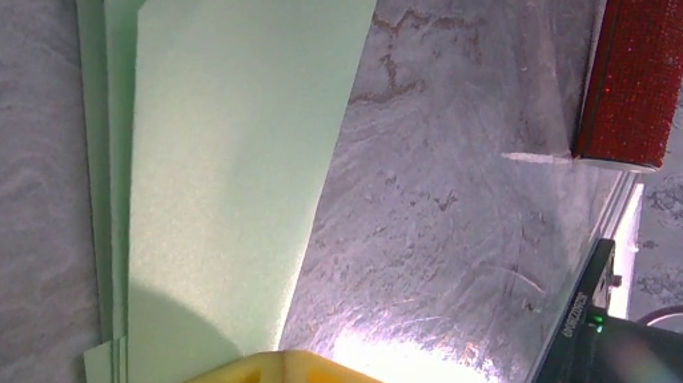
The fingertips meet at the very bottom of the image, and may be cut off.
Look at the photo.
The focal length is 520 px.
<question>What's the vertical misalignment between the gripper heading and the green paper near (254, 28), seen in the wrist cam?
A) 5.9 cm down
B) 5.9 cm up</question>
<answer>B</answer>
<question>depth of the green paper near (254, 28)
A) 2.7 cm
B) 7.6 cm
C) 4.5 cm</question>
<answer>B</answer>
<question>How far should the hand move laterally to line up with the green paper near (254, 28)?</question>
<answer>0.4 cm to the left</answer>
